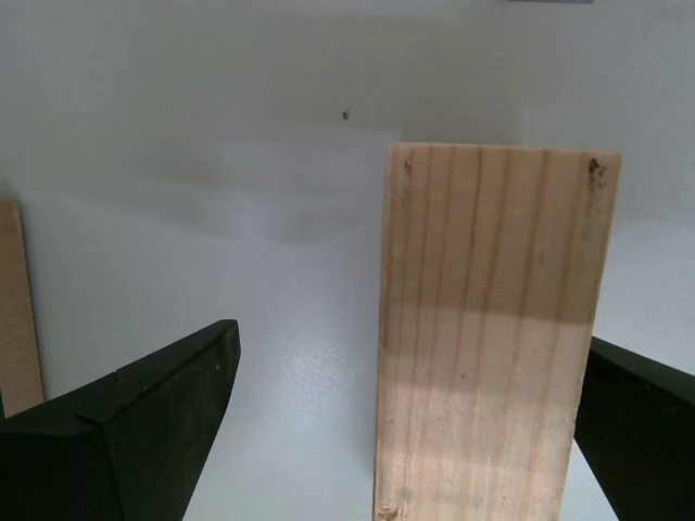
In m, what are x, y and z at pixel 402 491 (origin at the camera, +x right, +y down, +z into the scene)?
(0.009, 0.043, 0.079)

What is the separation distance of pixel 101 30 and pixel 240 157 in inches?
2.07

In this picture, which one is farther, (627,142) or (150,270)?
(150,270)

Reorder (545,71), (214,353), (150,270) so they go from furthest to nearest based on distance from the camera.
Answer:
1. (150,270)
2. (545,71)
3. (214,353)

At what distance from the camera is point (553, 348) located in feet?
0.224

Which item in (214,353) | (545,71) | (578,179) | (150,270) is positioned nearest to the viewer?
(578,179)

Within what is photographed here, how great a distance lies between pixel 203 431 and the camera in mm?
87

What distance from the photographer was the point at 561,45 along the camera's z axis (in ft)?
0.359

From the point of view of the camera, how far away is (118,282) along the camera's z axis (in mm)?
141

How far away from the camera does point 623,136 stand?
4.49 inches

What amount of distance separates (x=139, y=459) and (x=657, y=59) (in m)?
0.147

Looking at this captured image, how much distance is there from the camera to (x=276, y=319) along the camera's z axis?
0.140 metres

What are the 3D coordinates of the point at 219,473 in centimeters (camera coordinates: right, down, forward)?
(-5.3, 8.2, 16.2)

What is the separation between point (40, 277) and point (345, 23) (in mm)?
131

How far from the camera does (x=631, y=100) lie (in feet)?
0.366

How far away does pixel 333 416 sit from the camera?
149mm

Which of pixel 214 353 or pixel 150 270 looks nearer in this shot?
pixel 214 353

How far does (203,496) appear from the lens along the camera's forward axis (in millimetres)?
167

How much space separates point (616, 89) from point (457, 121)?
42mm

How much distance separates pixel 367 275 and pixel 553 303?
71 millimetres

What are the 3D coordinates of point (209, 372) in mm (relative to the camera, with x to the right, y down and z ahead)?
(-31, 23, 88)

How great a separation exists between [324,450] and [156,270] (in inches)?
3.43

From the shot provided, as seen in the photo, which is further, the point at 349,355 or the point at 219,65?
the point at 349,355
